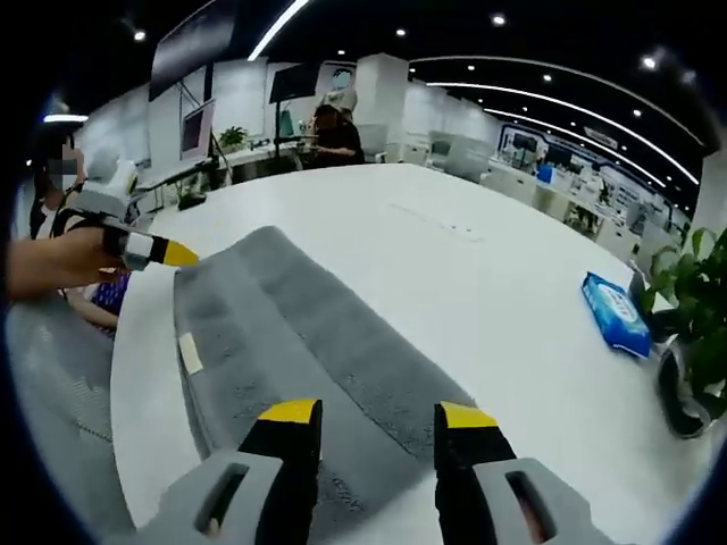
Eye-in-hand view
[INFO] camera range to point (x=414, y=158): 2835 mm
[INFO] point (x=541, y=134) z distance from camera: 4117 mm
[INFO] the towel near (x=306, y=340) depth value: 196 mm
